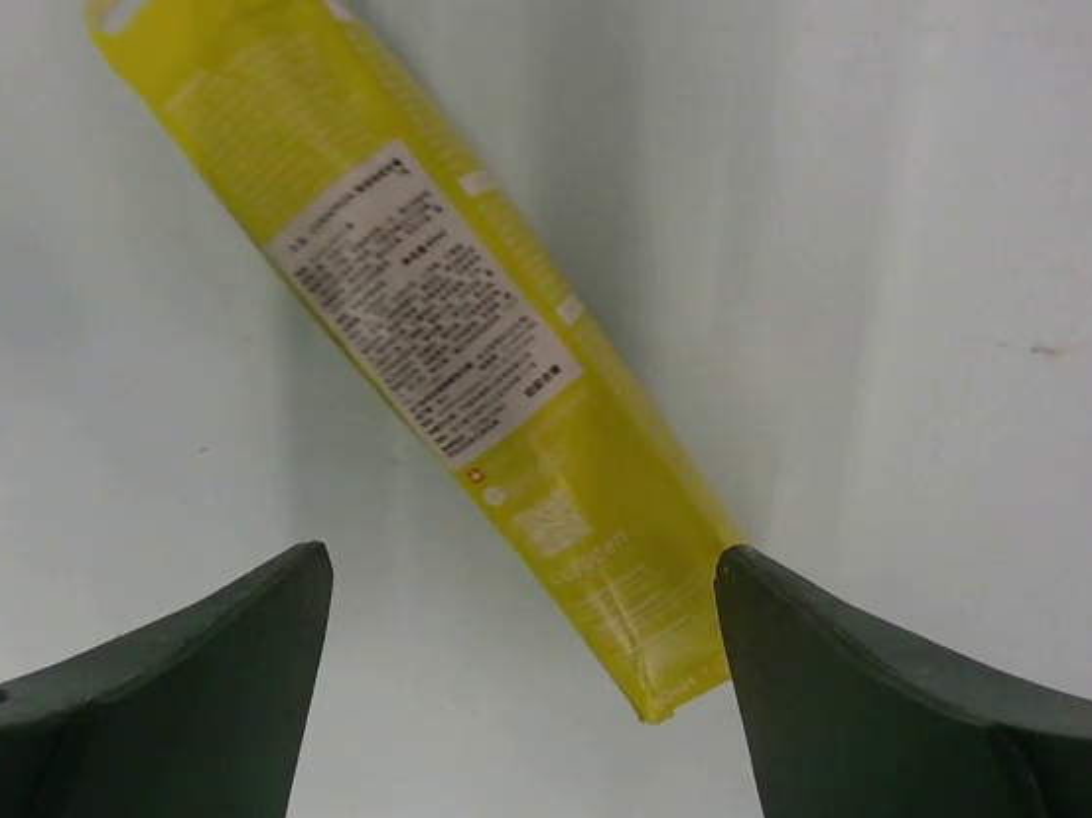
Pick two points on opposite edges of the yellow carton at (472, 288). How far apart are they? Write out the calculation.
True span ≈ 4.3 cm
Edge pixels: (367, 374), (535, 238)
Span in pixels = √((535 - 367)² + (374 - 238)²) = 216 px
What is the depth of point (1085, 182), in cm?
17.1
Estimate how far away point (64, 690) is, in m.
0.08
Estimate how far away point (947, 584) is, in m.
0.20
